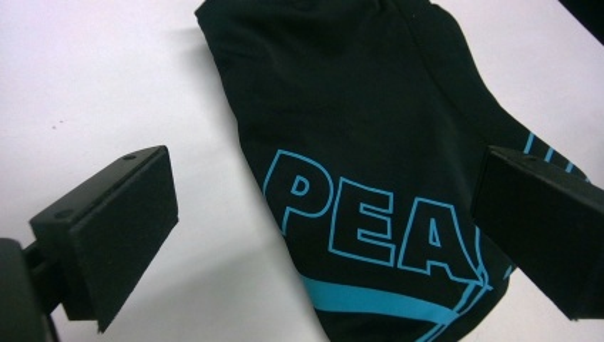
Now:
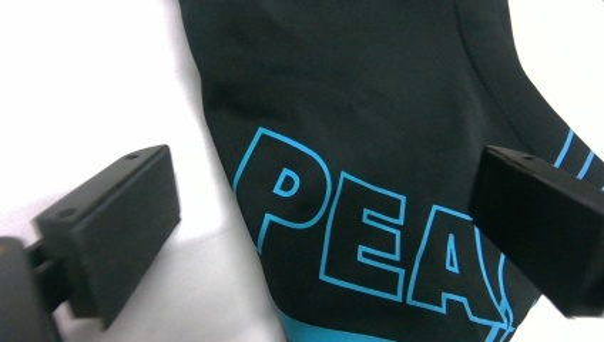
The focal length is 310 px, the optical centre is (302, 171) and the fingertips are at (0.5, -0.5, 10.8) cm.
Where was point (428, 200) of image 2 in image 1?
[411, 194]
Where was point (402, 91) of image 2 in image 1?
[384, 117]
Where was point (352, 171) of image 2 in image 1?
[349, 176]
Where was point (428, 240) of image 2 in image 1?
[413, 223]
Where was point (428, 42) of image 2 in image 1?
[402, 79]
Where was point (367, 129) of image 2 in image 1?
[358, 146]
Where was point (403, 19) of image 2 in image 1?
[380, 65]
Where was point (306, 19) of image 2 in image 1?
[306, 74]
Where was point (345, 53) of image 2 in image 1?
[337, 94]
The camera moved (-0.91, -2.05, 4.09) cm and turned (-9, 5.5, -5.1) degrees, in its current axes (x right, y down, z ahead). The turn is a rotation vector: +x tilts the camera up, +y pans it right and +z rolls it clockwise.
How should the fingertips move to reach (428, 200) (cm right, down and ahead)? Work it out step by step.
Same point in image 1: (411, 194)
Lens distortion: small
Without the rotation = (411, 194) rotated by (9, -5.5, 5.1) degrees = (378, 153)
Shift in x = 378 - 428 = -50 px
Pixels from centre = 378 - 302 = 76 px
Depth = (focal length · move right - pixels from centre · move ahead) / shift = (310 · (-0.91) - 76 · 4.09) / (-50) = (-282.1 - 310.84) / (-50) = -592.94 / (-50) = 11.9 cm
Right of the camera = (x - centre x) · depth / focal length = (428 - 302) · 11.9 / 310 = 4.8 cm
Down from the camera = (y - centre y) · depth / focal length = (200 - 171) · 11.9 / 310 = 1.1 cm
Offset = (right, down, depth) - fingertips = (4.8, 1.1, 11.9) - (0.5, -0.5, 10.8) = (4.3, 1.6, 1.1) cm
Between the fingers? no
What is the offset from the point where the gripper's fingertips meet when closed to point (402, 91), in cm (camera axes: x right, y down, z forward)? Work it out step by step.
Same point in image 1: (384, 117)
Lens distortion: small
Without the rotation = (384, 117) rotated by (9, -5.5, 5.1) degrees = (362, 73)
Shift in x = 362 - 402 = -40 px
Pixels from centre = 362 - 302 = 60 px
Depth = (focal length · move right - pixels from centre · move ahead) / shift = (310 · (-0.91) - 60 · 4.09) / (-40) = (-282.1 - 245.4) / (-40) = -527.5 / (-40) = 13.2 cm
Right of the camera = (x - centre x) · depth / focal length = (402 - 302) · 13.2 / 310 = 4.3 cm
Down from the camera = (y - centre y) · depth / focal length = (91 - 171) · 13.2 / 310 = -3.4 cm
Offset = (right, down, depth) - fingertips = (4.3, -3.4, 13.2) - (0.5, -0.5, 10.8) = (3.8, -2.9, 2.4) cm
Between the fingers? no
